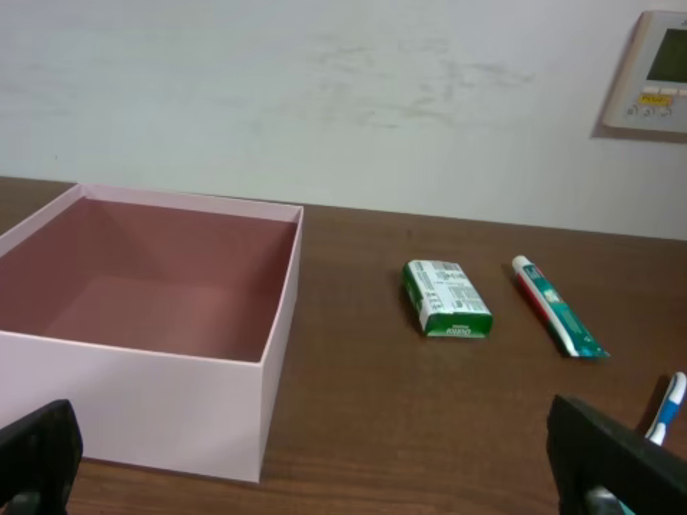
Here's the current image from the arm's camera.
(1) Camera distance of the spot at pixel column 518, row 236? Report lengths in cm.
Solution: 61.7
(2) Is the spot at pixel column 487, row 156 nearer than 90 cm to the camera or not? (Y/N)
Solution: Y
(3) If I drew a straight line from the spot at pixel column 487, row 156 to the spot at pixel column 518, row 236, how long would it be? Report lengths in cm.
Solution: 11.0
